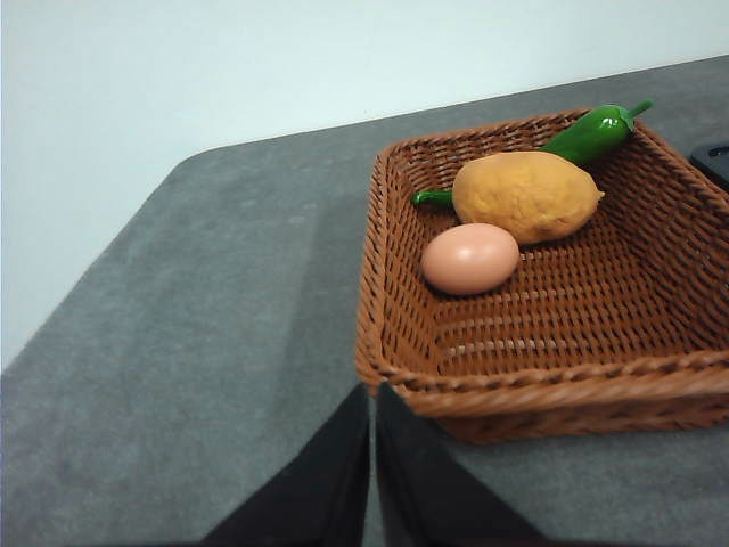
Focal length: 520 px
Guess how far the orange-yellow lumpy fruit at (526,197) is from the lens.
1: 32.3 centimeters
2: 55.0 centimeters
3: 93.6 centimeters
1
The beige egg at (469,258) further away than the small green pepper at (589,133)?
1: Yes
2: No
2
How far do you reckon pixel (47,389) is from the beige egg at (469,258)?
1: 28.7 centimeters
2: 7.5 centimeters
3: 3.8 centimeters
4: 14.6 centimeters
1
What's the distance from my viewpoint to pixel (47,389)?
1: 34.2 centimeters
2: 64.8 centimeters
1
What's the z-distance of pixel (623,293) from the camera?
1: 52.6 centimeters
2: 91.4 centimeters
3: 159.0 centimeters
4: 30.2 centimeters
4
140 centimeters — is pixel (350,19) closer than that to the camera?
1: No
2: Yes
2
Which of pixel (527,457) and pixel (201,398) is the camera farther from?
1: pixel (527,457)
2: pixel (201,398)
2
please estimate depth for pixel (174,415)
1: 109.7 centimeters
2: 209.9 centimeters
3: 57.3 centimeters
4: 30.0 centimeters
4
